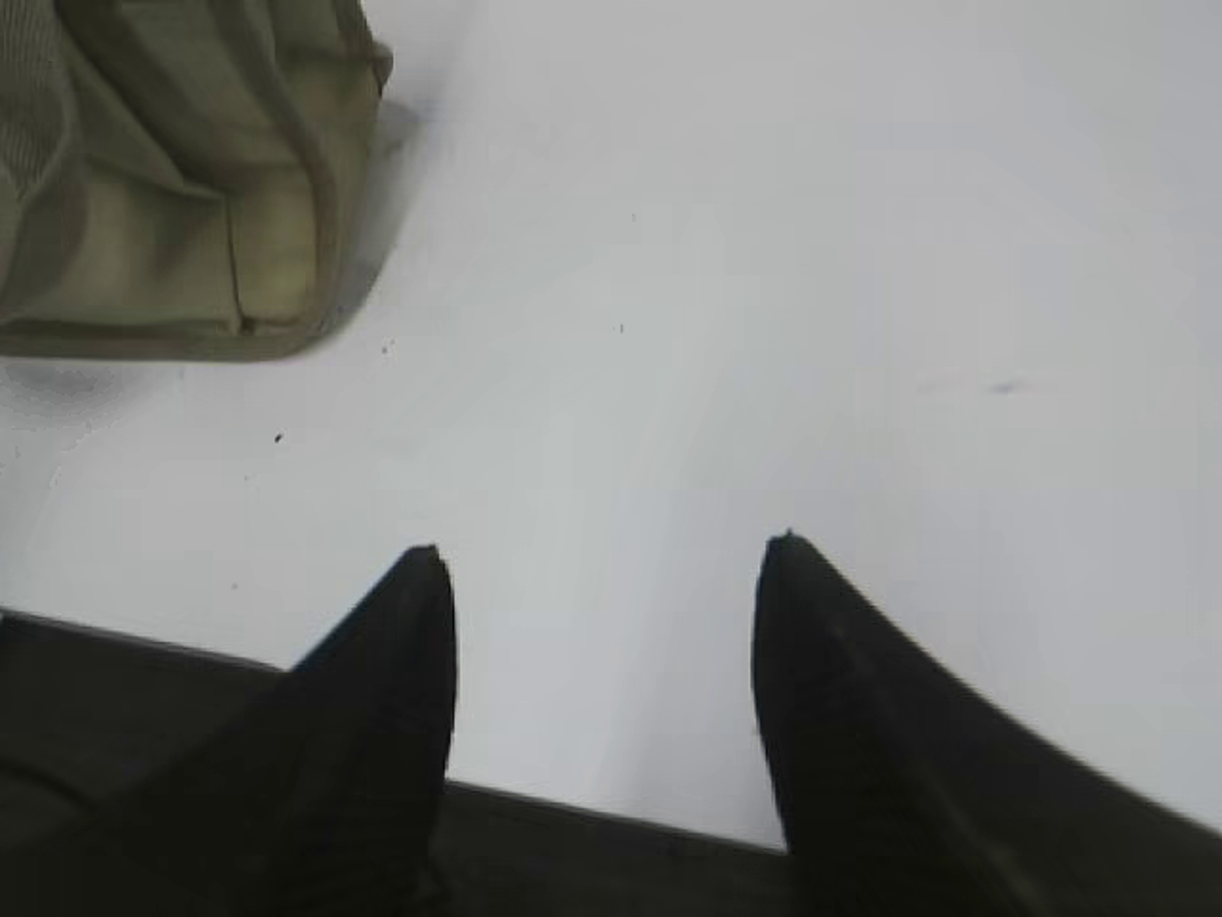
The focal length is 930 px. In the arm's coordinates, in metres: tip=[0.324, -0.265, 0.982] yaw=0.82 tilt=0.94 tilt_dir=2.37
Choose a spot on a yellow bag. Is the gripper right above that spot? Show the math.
Yellow bag: pixel (182, 182)
Where the gripper would land: (573, 823)
Error right in the picture ≈ -0.148 m
Error up in the picture ≈ 0.214 m
Picture right, in the arm's axes = (cos(yaw), sin(yaw)) = (cos(0.82), sin(0.82)) = (0.682, 0.731)
Picture up, in the arm's axes = (-sin(yaw), cos(yaw)) = (-0.731, 0.682)
Move = error right × picture right + error up × picture up = -0.148 × (0.682, 0.731) + 0.214 × (-0.731, 0.682) = (-0.257, 0.038) m
Goal = tip + move = (0.324, -0.265) + (-0.257, 0.038) = (0.067, -0.227) m
Distance to move = √((-0.257)² + 0.038²) = 0.260 m
Lined up (within 0.02 m)? 0.260 ≥ 0.02, so no
